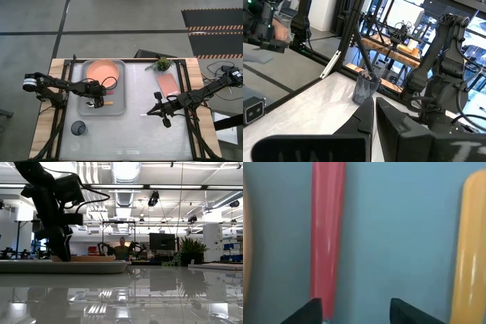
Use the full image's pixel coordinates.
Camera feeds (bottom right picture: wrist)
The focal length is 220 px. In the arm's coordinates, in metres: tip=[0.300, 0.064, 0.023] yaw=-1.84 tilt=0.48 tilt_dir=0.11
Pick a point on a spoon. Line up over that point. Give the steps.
Spoon: at (478, 252)
Going straight down, the gripper lands at: (361, 304)
Offset right in the image ≈ 0.063 m
Offset up in the image ≈ 0.029 m
Image right, in the arm's axes = (cos(yaw), sin(yaw)) = (cos(-1.84), sin(-1.84)) = (-0.266, -0.964)
Image up, in the arm's axes = (-sin(yaw), cos(yaw)) = (0.964, -0.266)
Move = offset right × image right + offset up × image up = 0.063 × (-0.266, -0.964) + 0.029 × (0.964, -0.266) = (0.011, -0.068) m
New position = tip + move = (0.300, 0.064) + (0.011, -0.068) = (0.311, -0.004) m
Distance to move = √(0.011² + (-0.068)²) = 0.069 m
Lined up before the move (within 0.02 m)? 0.069 ≥ 0.02, so no
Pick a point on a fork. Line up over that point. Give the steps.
Fork: at (328, 232)
Going straight down, the gripper lands at: (361, 304)
Offset right in the image ≈ -0.018 m
Offset up in the image ≈ 0.042 m
Image right, in the arm's axes = (cos(yaw), sin(yaw)) = (cos(-1.84), sin(-1.84)) = (-0.266, -0.964)
Image up, in the arm's axes = (-sin(yaw), cos(yaw)) = (0.964, -0.266)
Move = offset right × image right + offset up × image up = -0.018 × (-0.266, -0.964) + 0.042 × (0.964, -0.266) = (0.045, 0.006) m
New position = tip + move = (0.300, 0.064) + (0.045, 0.006) = (0.345, 0.070) m
Distance to move = √(0.045² + 0.006²) = 0.045 m
Lined up before the move (within 0.02 m)? 0.045 ≥ 0.02, so no
